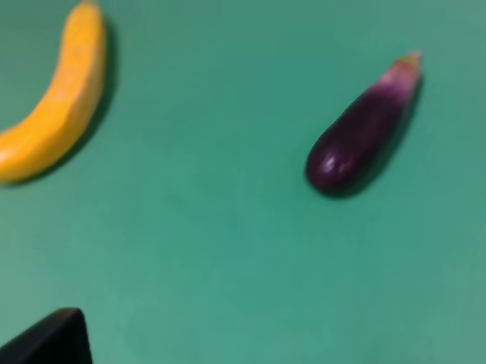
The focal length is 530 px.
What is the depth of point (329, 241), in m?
0.39
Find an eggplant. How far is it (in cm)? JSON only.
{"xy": [350, 145], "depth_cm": 38.0}
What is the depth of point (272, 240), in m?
0.39
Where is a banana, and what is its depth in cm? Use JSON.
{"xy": [33, 143], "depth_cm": 38.9}
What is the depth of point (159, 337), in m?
0.35
